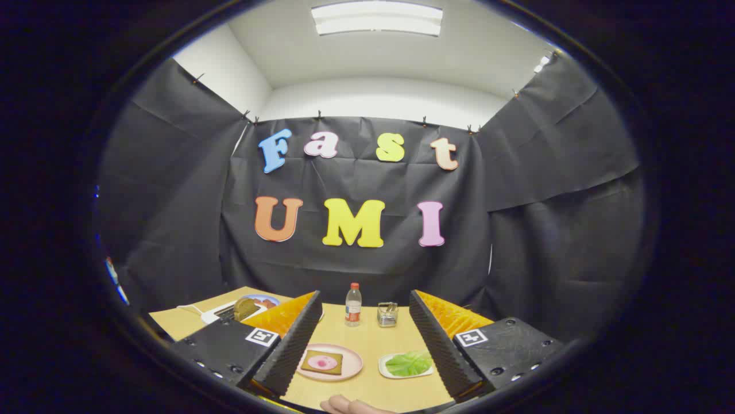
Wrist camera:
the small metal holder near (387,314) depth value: 62.8cm.
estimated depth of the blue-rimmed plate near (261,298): 69.1cm.
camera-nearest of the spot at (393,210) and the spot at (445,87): The spot at (393,210).
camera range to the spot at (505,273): 81.3cm.
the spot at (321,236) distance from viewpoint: 103.1cm.
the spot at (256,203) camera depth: 101.8cm.
